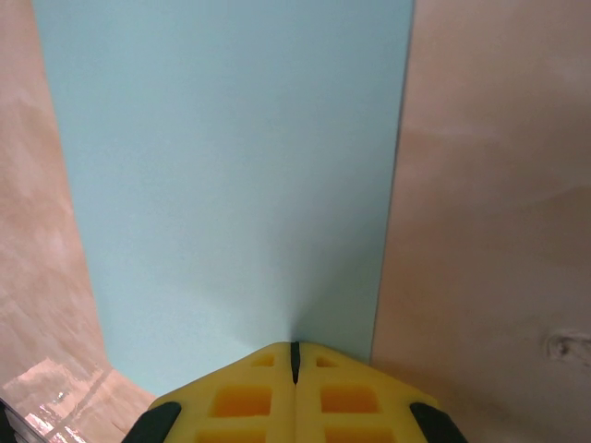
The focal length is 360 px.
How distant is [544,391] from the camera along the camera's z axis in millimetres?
65

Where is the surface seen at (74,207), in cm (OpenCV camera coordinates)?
(-7.6, -0.6, 12.4)

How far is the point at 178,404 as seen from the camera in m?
0.064

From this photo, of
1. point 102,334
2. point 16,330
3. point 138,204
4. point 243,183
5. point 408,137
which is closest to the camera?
point 408,137

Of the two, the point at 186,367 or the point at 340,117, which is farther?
the point at 186,367

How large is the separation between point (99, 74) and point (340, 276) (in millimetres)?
81

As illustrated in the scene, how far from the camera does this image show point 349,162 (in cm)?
6.8

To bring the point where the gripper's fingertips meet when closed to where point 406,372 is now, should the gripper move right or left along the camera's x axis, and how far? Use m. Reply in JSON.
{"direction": "right", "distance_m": 0.024}

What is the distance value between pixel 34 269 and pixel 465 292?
176mm

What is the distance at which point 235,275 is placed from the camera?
3.75 inches

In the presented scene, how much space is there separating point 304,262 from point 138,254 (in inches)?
2.39

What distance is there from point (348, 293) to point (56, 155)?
0.106 metres

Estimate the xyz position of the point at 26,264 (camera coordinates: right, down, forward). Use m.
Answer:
(-0.122, 0.018, 0.163)

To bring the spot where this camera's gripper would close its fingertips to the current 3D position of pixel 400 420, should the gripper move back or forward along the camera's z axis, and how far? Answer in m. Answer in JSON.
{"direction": "back", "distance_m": 0.034}

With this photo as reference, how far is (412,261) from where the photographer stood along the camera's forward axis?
0.227ft

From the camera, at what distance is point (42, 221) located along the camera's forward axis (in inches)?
5.52

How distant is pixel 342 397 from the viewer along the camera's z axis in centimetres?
7.2

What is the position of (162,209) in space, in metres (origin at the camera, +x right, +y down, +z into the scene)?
(-0.037, -0.004, 0.101)

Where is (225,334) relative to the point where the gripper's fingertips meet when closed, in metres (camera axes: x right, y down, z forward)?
(-0.021, -0.003, 0.013)

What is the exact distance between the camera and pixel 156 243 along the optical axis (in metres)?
0.108

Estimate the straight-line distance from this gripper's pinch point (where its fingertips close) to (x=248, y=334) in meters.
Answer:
0.016

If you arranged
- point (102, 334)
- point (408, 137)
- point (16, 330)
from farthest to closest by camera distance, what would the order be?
point (16, 330), point (102, 334), point (408, 137)

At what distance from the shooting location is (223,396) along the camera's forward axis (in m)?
0.071

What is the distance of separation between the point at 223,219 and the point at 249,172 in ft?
0.053

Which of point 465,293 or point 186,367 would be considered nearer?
point 465,293

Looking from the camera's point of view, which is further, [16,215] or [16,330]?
[16,330]

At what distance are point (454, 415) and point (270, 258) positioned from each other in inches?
2.07
